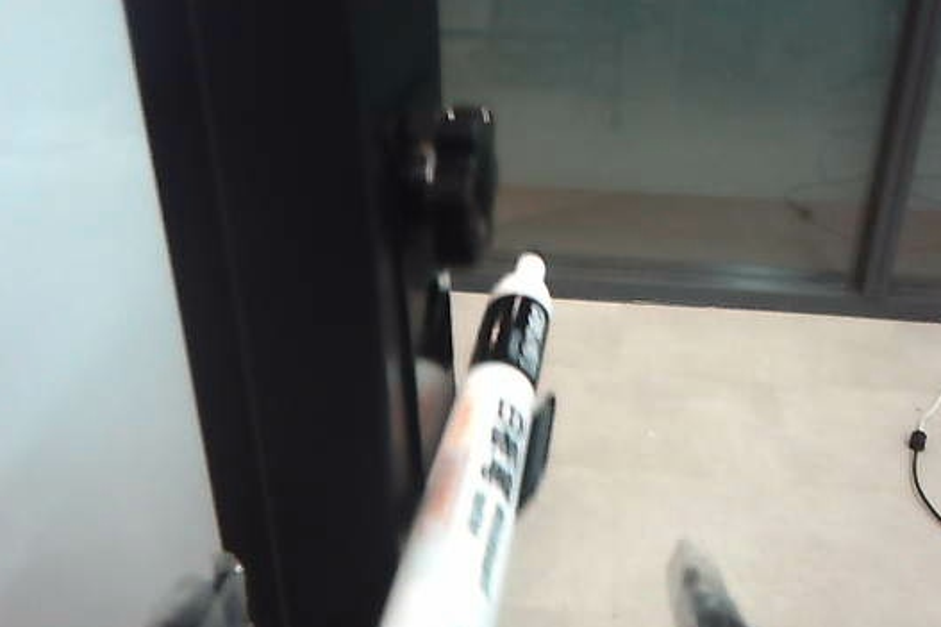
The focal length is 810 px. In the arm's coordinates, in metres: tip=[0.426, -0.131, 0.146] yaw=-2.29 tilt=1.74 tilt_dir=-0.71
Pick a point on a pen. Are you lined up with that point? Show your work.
Pen: pixel (475, 502)
Where the gripper would land, going straight down: (461, 617)
Offset right in the picture ≈ 0.000 m
Offset up in the picture ≈ 0.018 m
Picture right, in the arm's axes = (cos(yaw), sin(yaw)) = (cos(-2.29), sin(-2.29)) = (-0.659, -0.752)
Picture up, in the arm's axes = (-sin(yaw), cos(yaw)) = (0.752, -0.659)
Move = offset right × picture right + offset up × picture up = 0.000 × (-0.659, -0.752) + 0.018 × (0.752, -0.659) = (0.014, -0.012) m
Target = tip + move = (0.426, -0.131) + (0.014, -0.012) = (0.440, -0.143) m
Distance to move = √(0.014² + (-0.012)²) = 0.018 m
Lined up (within 0.02 m)? 0.018 < 0.02, so yes
